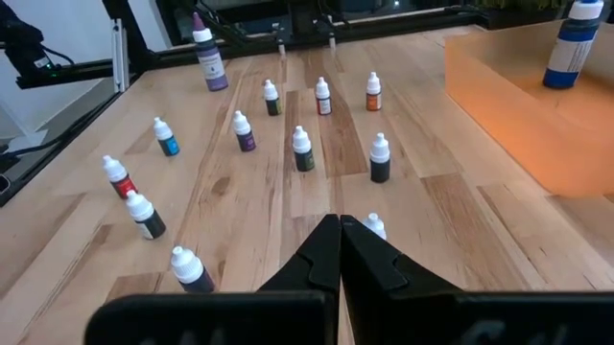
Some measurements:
whats the distance gripper tips -> the orange bin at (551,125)
No need to be exact. Answer in a sentence.
I'd put it at 22 cm.
How much do I need to move up or down, in my own frame, to center the gripper on the white cap at (186,264)? No need to be exact. Tell me briefly.
About 7 cm down.
Gripper needs to go left or right to reach the white cap at (186,264)? Tell me briefly.
Left, as far as I can tell.
If the gripper moves 4 cm in the direction it points, is it still short of the white cap at (186,264), or not? Write 1 for yes and 0 for no.
1
